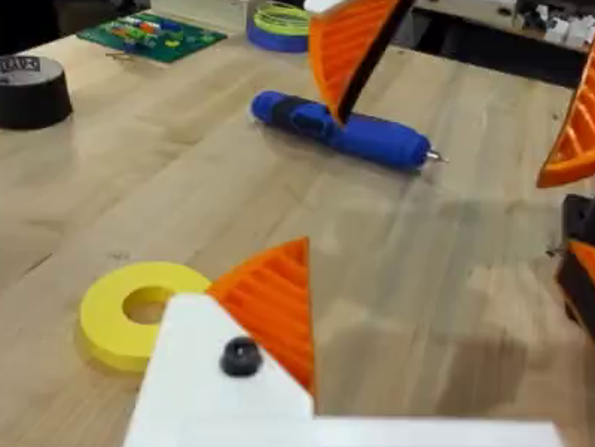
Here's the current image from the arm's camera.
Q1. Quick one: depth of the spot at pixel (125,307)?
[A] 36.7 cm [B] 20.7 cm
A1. A

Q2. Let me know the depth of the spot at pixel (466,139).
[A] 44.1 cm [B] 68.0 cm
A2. B

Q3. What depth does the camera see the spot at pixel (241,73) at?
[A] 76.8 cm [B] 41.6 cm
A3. A

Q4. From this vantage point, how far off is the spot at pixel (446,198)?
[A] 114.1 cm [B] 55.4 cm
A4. B

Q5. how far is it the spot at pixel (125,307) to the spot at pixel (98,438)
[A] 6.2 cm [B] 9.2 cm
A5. B

